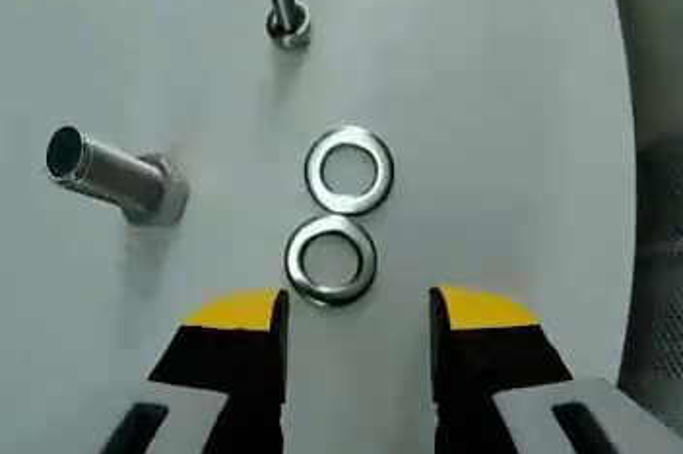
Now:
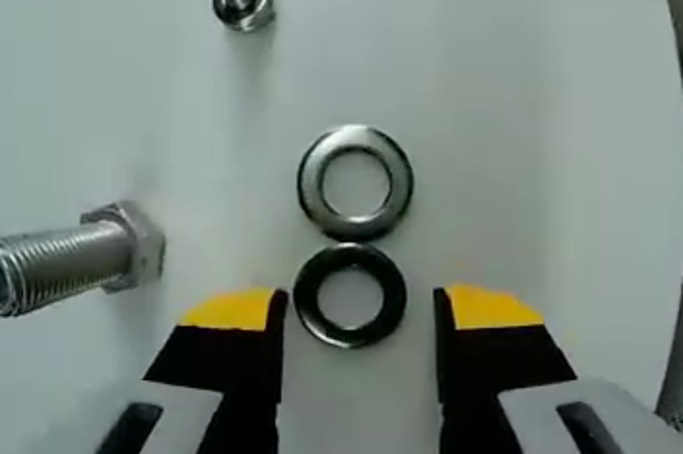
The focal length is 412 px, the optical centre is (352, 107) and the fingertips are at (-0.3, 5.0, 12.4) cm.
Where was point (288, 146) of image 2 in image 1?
[302, 137]
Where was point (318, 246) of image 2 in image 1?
[311, 214]
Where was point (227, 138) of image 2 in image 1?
[256, 123]
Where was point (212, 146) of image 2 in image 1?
[243, 127]
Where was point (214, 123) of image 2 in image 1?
[248, 110]
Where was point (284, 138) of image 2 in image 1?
[300, 132]
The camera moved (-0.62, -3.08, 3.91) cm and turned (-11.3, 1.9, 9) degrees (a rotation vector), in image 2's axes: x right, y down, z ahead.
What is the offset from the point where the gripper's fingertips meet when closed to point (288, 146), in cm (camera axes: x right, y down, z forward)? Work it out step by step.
Match in image 1: (302, 137)
Lens distortion: small
With the camera's turn undone = (302, 137) rotated by (11.3, -1.9, -9) degrees = (287, 64)
Shift in y = 64 - 146 = -82 px
Pixels from centre = 64 - 107 = -43 px
Depth = (focal length * move down - pixels from centre * move ahead) / shift = (412 * (-3.08) - (-43) * 3.91) / (-82) = (-1268.96 - (-168.13)) / (-82) = -1100.83 / (-82) = 13.4 cm
Right of the camera = (x - centre x) * depth / focal length = (288 - 352) * 13.4 / 412 = -2.1 cm
Down from the camera = (y - centre y) * depth / focal length = (146 - 107) * 13.4 / 412 = 1.3 cm
From the fingertips = (right, down, depth) - fingertips = (-2.1, 1.3, 13.4) - (-0.3, 5.0, 12.4) = (-1.8, -3.7, 1.0) cm
Would the fingertips close on that exact spot? no
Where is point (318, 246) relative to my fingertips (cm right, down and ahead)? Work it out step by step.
Match in image 1: (311, 214)
Lens distortion: small
With the camera's turn undone = (311, 214) rotated by (11.3, -1.9, -9) degrees = (309, 137)
Shift in y = 137 - 246 = -109 px
Pixels from centre = 137 - 107 = 30 px
Depth = (focal length * move down - pixels from centre * move ahead) / shift = (412 * (-3.08) - 30 * 3.91) / (-109) = (-1268.96 - 117.3) / (-109) = -1386.26 / (-109) = 12.7 cm
Right of the camera ~ -1.1 cm
Down from the camera ~ 4.5 cm
From the fingertips = (right, down, depth) - fingertips = (-1.1, 4.5, 12.7) - (-0.3, 5.0, 12.4) = (-0.8, -0.5, 0.3) cm
Would the fingertips close on that exact spot? yes
